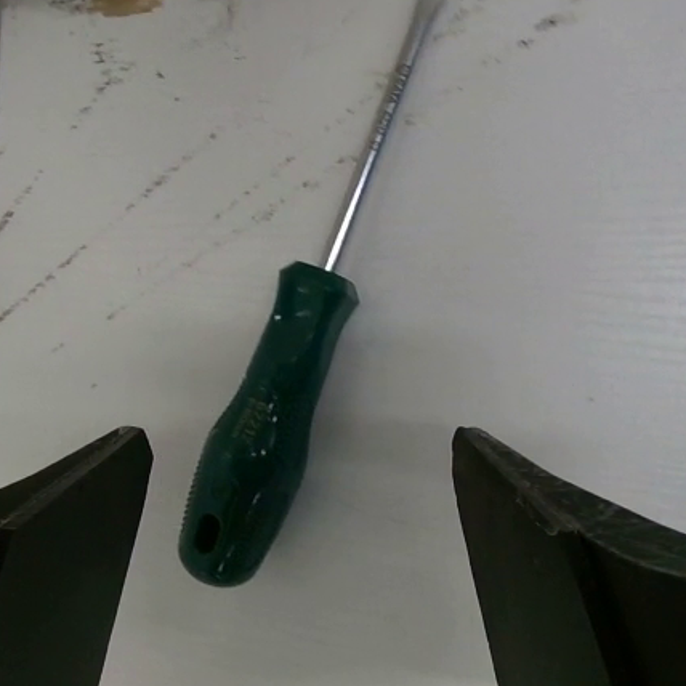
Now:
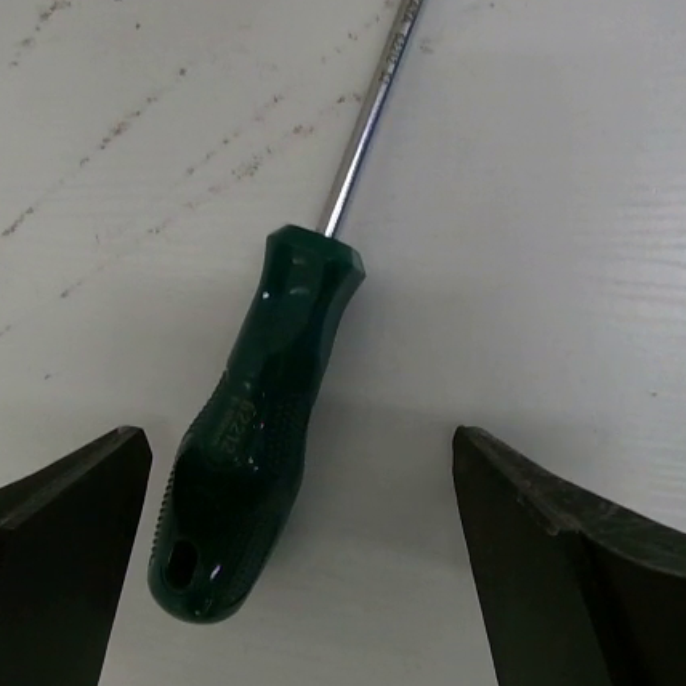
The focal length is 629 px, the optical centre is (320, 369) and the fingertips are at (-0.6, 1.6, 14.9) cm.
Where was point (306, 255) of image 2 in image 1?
[310, 285]
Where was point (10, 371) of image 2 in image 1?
[62, 381]
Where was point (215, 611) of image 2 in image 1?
[235, 574]
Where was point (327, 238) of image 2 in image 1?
[327, 272]
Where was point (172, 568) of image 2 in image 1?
[199, 536]
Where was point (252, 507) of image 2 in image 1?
[265, 487]
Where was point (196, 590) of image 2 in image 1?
[218, 555]
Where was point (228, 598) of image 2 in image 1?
[245, 563]
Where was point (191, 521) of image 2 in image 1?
[215, 499]
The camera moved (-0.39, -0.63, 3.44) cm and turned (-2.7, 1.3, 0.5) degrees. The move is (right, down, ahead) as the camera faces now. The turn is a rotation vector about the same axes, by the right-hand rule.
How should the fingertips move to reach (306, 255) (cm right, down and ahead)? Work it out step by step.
In image 1: (310, 285)
Lens distortion: small, but the shift is too small to rely on once the turn is undone
Depth ≈ 14.0 cm
Right of the camera = (x − centre x) × depth / focal length = (306 − 320) × 14.0 / 629 = -0.3 cm
Down from the camera = (y − centre y) × depth / focal length = (255 − 369) × 14.0 / 629 = -2.5 cm
Offset = (right, down, depth) − fingertips = (-0.3, -2.5, 14.0) − (-0.6, 1.6, 14.9) = (0.3, -4.1, -0.9) cm
Would the fingertips close on that exact spot? no
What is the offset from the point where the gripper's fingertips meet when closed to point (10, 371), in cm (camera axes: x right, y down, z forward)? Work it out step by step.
In image 1: (62, 381)
Lens distortion: small
Without the rotation = (62, 381) rotated by (2.7, -1.3, -0.5) degrees = (45, 354)
Disparity in x = 45 − 10 = 35 px
Pixels from centre = 45 − 320 = -275 px
Depth = (focal length × move right − pixels from centre × move ahead) / disparity = (629 × (-0.39) − (-275) × 3.44) / 35 = (-245.31 − (-946)) / 35 = 700.69 / 35 = 20.0 cm
Right of the camera = (x − centre x) × depth / focal length = (10 − 320) × 20.0 / 629 = -9.9 cm
Down from the camera = (y − centre y) × depth / focal length = (371 − 369) × 20.0 / 629 = 0.1 cm
Offset = (right, down, depth) − fingertips = (-9.9, 0.1, 20.0) − (-0.6, 1.6, 14.9) = (-9.3, -1.5, 5.1) cm
Would the fingertips close on that exact spot? no
